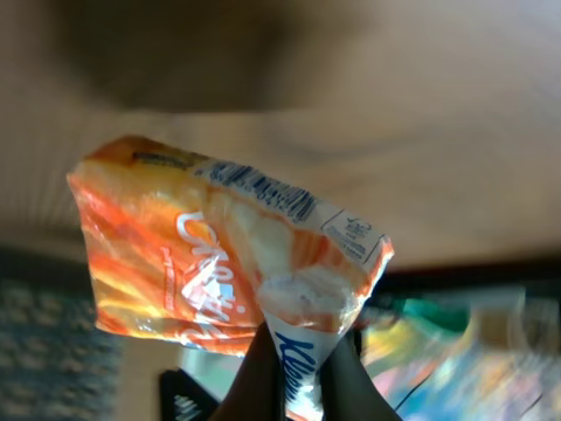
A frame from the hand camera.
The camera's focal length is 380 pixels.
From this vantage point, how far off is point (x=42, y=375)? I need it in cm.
44.1 centimeters
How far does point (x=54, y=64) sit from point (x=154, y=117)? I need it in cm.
3.2 centimeters
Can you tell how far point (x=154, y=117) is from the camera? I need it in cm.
13.1 centimeters
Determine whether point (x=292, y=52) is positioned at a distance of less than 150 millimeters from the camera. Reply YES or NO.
YES
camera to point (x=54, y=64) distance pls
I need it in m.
0.113 meters
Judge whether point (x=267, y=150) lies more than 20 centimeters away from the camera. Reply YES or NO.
NO
